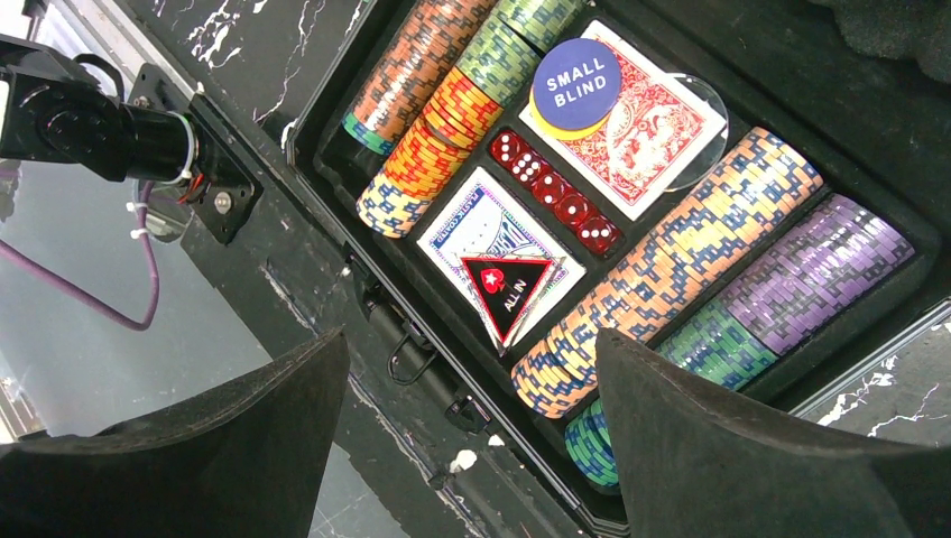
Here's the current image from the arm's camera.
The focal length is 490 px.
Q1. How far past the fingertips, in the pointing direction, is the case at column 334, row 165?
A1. 19.4cm ahead.

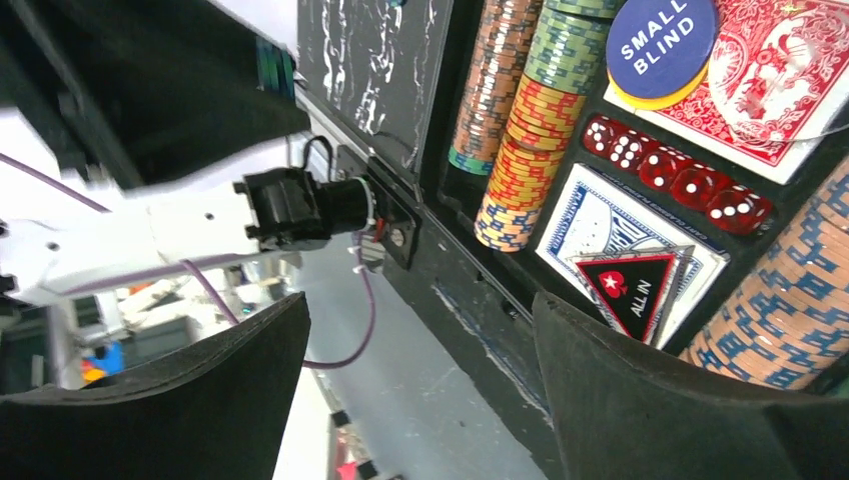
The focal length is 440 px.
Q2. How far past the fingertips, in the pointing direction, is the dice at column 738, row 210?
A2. 4.4cm ahead.

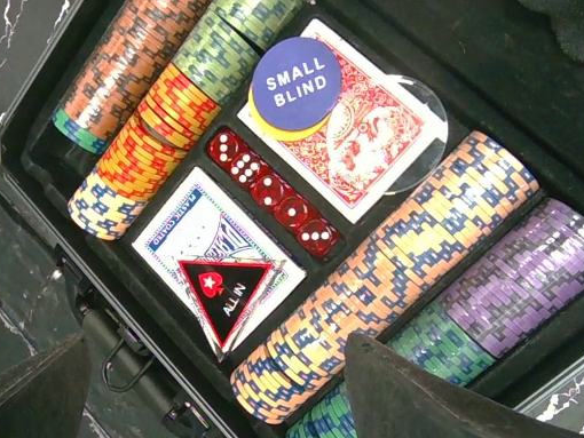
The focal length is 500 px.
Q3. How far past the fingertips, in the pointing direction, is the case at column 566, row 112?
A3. 9.2cm ahead.

